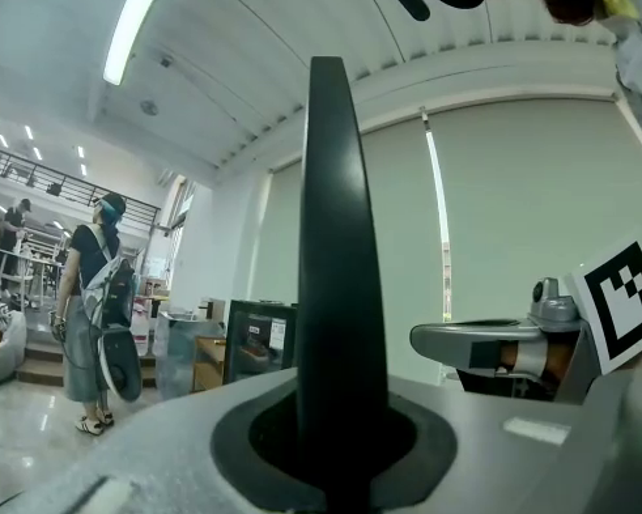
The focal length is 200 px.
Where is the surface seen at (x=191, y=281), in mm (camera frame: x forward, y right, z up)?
(2483, -1826, -333)

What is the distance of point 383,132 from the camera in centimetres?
149.7

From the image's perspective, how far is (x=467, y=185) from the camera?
1030 mm

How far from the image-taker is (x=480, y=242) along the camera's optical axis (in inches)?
36.33

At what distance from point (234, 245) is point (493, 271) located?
2122mm

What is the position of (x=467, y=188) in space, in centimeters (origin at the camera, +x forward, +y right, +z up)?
(102.5, 89.6, 43.0)

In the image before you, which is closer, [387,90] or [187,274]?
[387,90]

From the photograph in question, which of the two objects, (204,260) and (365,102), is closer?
(365,102)

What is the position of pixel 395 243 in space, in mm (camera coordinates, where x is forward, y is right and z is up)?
(1214, 474, 87)

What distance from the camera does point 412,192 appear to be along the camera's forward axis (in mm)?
1231

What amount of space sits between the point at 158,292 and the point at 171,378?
2104 mm

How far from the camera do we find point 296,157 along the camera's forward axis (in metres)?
2.041

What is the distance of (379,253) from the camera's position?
126.4 cm

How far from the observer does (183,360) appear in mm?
1311

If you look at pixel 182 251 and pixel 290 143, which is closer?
pixel 290 143

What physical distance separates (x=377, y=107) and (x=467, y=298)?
1.574 metres

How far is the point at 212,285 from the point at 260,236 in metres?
0.798

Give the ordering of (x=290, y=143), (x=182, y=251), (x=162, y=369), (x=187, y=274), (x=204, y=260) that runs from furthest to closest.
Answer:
(x=182, y=251) > (x=187, y=274) > (x=204, y=260) > (x=290, y=143) > (x=162, y=369)

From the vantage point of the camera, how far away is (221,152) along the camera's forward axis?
2406 mm

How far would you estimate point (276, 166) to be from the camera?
7.312 feet

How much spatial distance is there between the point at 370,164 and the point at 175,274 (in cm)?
351.9

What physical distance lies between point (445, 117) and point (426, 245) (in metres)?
1.074

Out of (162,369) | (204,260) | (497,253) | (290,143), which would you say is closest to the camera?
(497,253)
